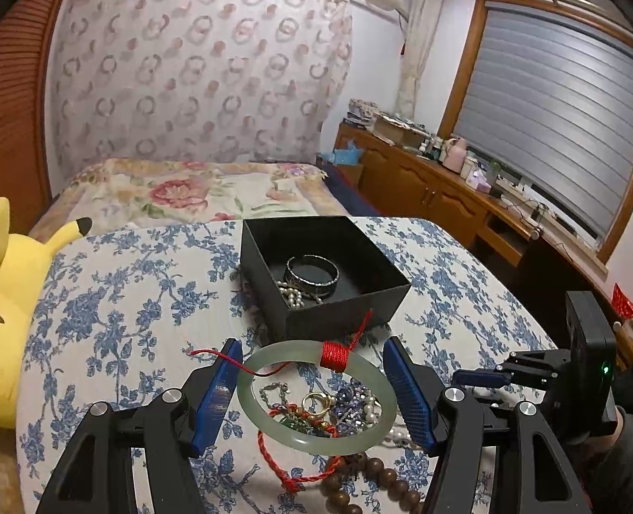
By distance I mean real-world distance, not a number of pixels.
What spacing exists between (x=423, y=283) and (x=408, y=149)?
1.59 m

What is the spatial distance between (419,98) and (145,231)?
2.30 metres

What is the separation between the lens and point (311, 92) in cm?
186.2

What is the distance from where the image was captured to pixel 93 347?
160 millimetres

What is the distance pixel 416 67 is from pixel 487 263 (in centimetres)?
164.0

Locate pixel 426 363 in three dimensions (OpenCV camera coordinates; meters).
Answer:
(0.111, 0.106, 0.240)

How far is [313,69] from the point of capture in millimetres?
1739

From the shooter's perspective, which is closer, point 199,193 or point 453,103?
point 199,193

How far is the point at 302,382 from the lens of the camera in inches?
7.78

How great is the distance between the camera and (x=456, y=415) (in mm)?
61

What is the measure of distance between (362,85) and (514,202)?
1581 millimetres

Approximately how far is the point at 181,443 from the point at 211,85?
6.856 feet

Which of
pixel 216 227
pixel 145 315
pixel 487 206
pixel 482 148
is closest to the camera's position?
pixel 145 315

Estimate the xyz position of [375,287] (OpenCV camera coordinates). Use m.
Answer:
(0.063, 0.032, 0.285)

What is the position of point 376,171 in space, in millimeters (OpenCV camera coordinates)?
(435, -624, 1865)

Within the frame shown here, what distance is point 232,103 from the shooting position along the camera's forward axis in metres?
1.70

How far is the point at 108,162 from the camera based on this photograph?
94.7cm

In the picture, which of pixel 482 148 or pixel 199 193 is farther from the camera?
pixel 482 148

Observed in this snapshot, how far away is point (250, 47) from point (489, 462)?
2247 millimetres

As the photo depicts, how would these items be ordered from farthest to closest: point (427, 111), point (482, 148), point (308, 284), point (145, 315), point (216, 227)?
point (427, 111), point (482, 148), point (216, 227), point (308, 284), point (145, 315)

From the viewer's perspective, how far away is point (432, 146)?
1746mm

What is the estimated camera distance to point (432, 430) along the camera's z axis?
2.36 inches

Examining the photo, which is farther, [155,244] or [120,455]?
[155,244]
